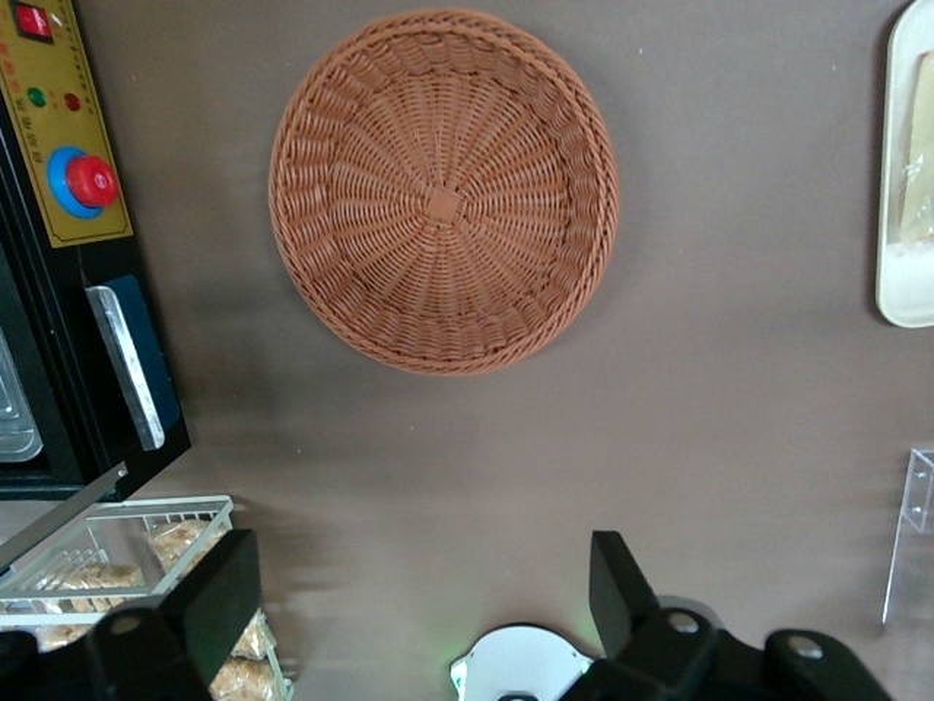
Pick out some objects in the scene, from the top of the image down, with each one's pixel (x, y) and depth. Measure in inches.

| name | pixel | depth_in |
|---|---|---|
| round wicker basket | [444, 192] | 19.6 |
| white plastic tray | [905, 272] | 19.2 |
| black oven | [86, 386] | 18.4 |
| packaged bread | [170, 542] | 25.7 |
| packaged bread | [91, 576] | 23.5 |
| white wire basket | [32, 598] | 20.4 |

